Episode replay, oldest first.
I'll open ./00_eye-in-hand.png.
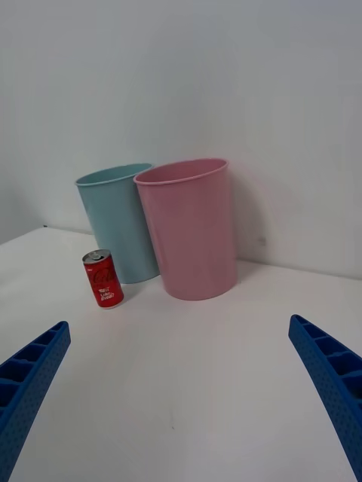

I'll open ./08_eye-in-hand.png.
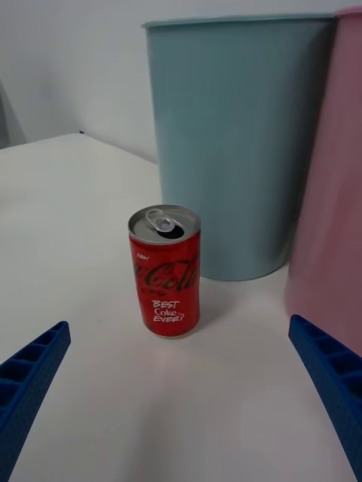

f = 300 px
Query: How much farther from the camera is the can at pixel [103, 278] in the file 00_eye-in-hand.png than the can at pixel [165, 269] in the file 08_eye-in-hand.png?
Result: 326 mm
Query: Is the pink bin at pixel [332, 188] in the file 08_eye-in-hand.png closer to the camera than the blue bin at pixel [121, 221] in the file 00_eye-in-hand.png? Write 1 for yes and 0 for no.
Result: 1
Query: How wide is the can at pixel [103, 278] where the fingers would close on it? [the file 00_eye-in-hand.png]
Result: approx. 50 mm
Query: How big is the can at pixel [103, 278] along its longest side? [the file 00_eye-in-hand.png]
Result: approx. 109 mm
